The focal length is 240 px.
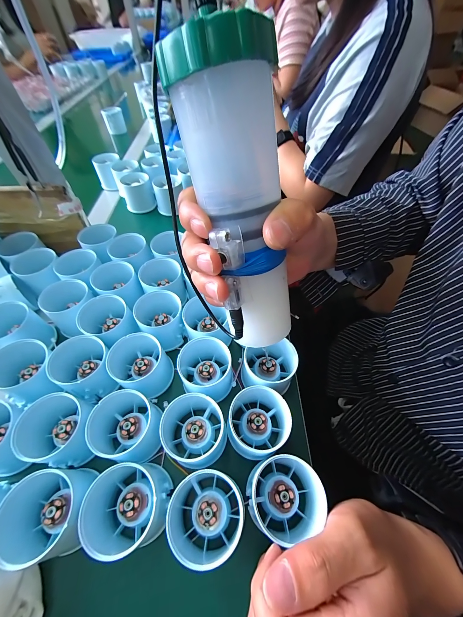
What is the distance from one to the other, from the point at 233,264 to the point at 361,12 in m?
0.551

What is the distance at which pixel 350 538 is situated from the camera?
0.138m

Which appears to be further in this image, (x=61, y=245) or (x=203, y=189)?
(x=61, y=245)

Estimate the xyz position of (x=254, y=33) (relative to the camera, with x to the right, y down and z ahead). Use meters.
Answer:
(0.010, -0.118, 0.103)

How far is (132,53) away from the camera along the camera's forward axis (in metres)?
1.607

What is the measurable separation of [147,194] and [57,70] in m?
1.364

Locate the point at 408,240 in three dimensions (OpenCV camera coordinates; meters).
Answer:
(0.238, -0.092, 0.325)

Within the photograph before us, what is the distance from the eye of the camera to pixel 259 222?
0.473 feet

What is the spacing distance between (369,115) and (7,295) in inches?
23.42

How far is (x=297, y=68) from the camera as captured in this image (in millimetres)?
1059

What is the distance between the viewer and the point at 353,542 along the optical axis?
0.137m

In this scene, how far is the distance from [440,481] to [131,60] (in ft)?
8.047

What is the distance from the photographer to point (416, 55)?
0.389m

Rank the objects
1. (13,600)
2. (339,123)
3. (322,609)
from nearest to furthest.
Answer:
(322,609) < (13,600) < (339,123)

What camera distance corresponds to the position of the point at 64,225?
1.125 ft

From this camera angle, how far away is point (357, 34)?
0.386 meters

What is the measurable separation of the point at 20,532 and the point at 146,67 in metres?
1.543

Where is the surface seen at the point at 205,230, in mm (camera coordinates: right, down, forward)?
(-16, -47, 144)

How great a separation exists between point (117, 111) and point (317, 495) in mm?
982

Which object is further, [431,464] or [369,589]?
[431,464]

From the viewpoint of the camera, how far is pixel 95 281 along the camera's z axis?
0.986 ft

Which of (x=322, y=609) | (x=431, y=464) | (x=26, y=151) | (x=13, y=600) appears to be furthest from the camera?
(x=431, y=464)

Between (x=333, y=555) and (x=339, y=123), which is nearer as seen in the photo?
(x=333, y=555)
